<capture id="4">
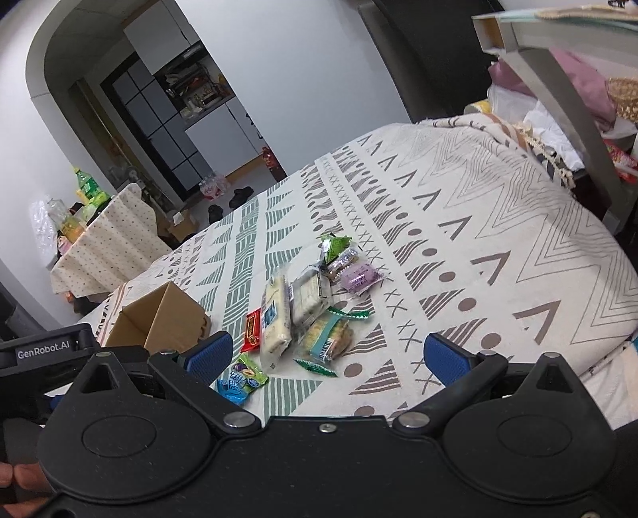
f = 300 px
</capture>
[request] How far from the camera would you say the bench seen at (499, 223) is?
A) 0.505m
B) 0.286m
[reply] B
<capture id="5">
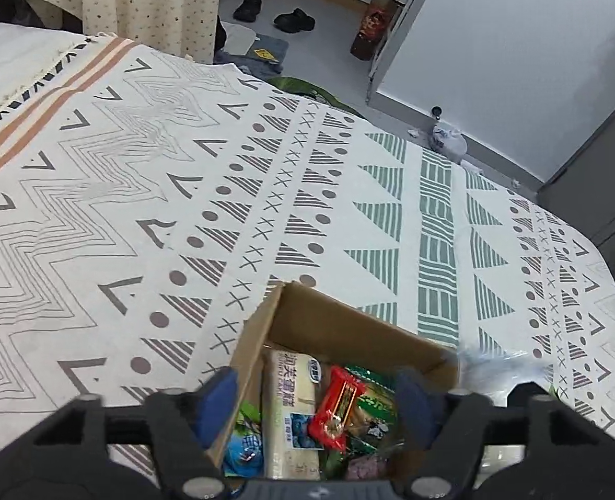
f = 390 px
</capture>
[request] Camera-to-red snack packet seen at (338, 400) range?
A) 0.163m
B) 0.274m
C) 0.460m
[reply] B
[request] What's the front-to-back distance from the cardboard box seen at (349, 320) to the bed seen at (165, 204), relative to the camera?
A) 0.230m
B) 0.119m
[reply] B
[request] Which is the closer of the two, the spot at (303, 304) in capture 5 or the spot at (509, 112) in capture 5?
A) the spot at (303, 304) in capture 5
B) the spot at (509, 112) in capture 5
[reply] A
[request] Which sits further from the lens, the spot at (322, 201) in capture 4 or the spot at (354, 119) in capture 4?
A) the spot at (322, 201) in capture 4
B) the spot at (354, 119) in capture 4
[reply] B
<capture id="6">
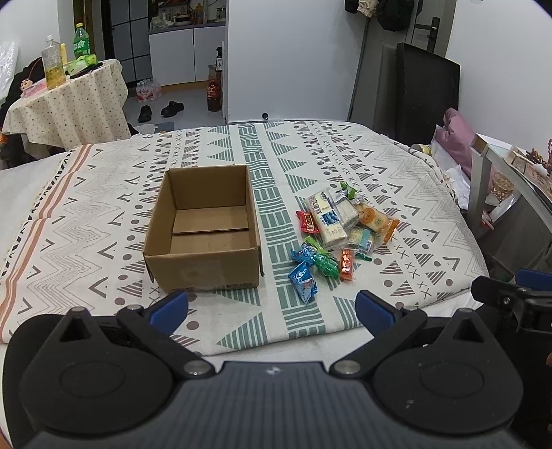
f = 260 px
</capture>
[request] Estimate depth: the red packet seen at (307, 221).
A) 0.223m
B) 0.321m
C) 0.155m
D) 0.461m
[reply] D
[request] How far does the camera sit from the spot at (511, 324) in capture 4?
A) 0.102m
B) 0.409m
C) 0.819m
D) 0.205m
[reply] D
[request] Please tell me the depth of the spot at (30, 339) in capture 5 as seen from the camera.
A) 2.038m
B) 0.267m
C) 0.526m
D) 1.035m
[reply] B
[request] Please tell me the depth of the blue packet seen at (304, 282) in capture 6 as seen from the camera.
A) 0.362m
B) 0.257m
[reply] A
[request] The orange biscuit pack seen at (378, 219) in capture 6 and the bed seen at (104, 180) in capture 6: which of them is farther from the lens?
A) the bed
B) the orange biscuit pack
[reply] A
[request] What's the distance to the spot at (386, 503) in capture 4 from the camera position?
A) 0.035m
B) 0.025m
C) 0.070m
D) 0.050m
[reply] A
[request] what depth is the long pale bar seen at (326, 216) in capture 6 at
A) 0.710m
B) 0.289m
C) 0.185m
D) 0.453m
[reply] D
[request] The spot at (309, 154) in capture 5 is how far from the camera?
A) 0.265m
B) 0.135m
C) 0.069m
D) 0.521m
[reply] D
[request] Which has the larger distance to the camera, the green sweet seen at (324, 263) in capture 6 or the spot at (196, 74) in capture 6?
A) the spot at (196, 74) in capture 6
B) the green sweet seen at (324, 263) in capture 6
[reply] A
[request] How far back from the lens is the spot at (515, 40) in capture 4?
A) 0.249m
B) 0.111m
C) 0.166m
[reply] C
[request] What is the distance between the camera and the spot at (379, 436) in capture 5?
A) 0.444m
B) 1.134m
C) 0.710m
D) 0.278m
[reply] D
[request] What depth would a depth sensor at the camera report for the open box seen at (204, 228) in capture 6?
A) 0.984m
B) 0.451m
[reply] B
